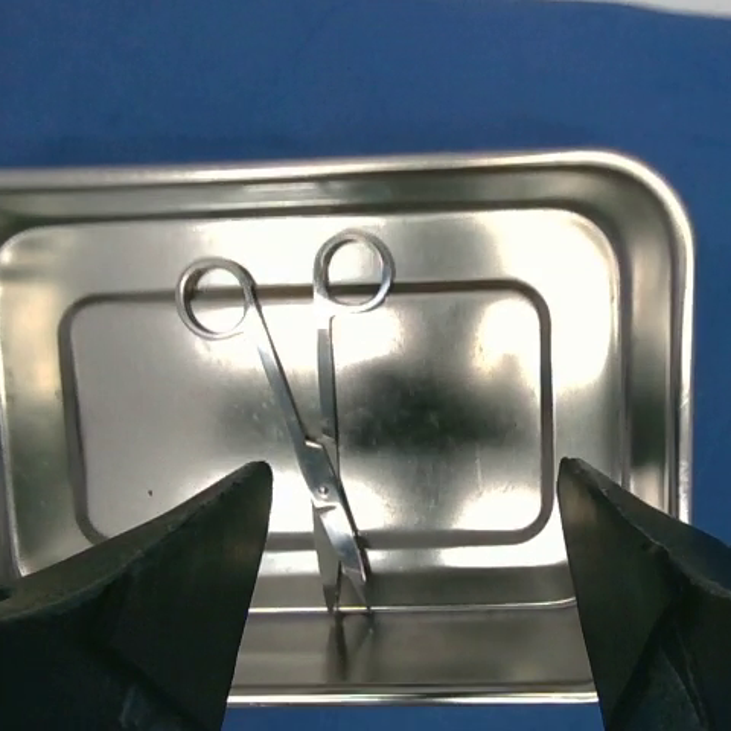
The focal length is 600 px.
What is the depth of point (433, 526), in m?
0.215
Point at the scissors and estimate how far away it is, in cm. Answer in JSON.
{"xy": [341, 556], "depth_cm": 21.6}
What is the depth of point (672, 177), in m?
0.197
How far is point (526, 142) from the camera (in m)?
0.197
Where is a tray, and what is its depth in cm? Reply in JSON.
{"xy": [527, 343], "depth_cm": 20.7}
